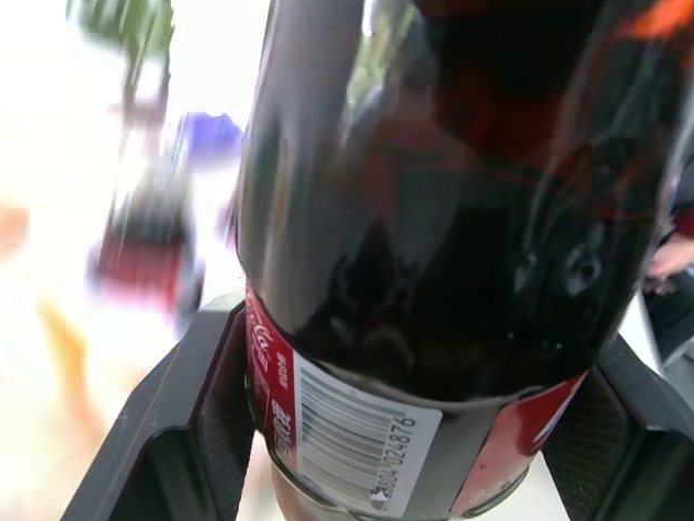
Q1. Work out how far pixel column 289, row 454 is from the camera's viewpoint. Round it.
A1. 7 centimetres

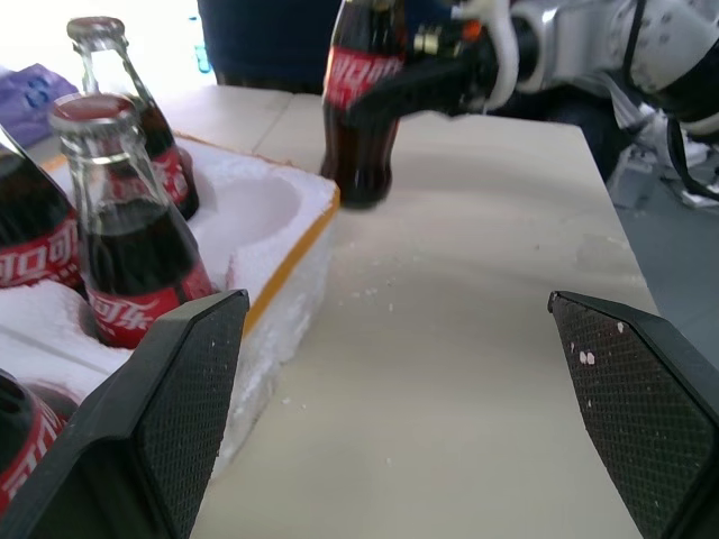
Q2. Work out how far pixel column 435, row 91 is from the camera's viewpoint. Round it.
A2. 29 centimetres

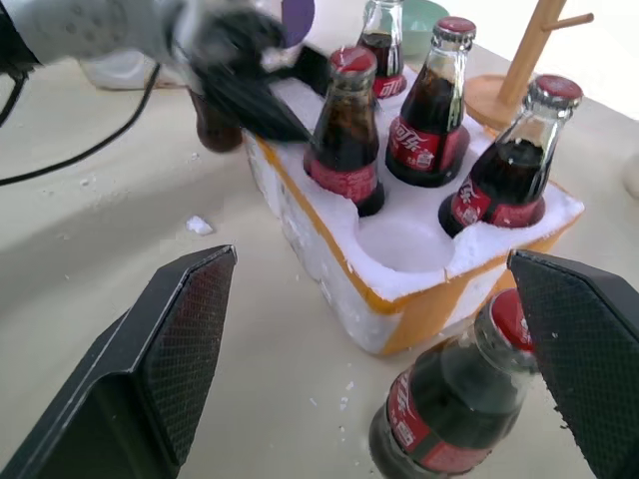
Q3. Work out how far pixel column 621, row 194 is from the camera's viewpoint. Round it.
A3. 44 centimetres

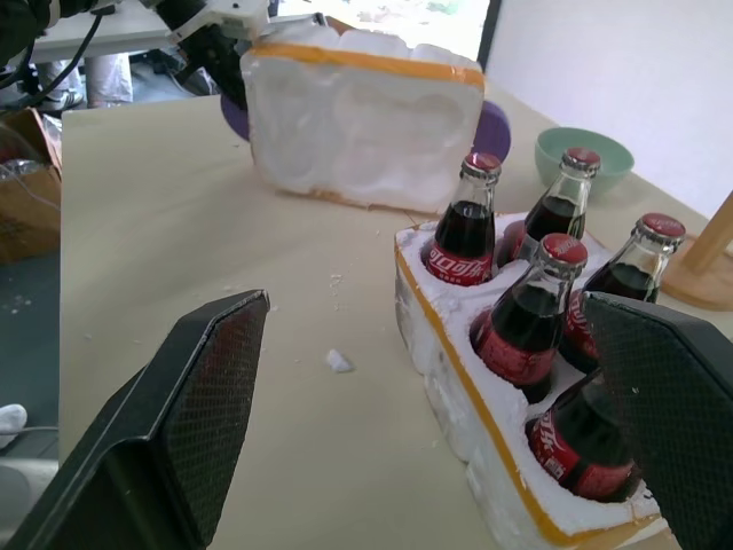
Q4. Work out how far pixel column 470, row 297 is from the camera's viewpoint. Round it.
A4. 33 centimetres

